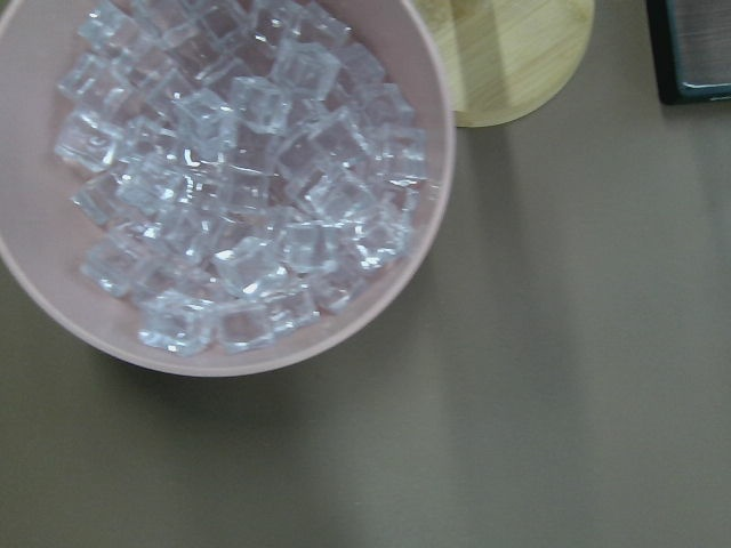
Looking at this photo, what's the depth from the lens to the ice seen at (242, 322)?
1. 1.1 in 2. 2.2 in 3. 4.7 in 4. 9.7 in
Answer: 4. 9.7 in
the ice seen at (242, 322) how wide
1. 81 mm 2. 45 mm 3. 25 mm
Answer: 3. 25 mm
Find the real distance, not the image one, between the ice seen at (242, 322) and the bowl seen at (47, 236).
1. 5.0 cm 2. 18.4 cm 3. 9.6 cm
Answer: 3. 9.6 cm
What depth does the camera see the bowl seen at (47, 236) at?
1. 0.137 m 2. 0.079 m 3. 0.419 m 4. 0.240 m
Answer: 4. 0.240 m
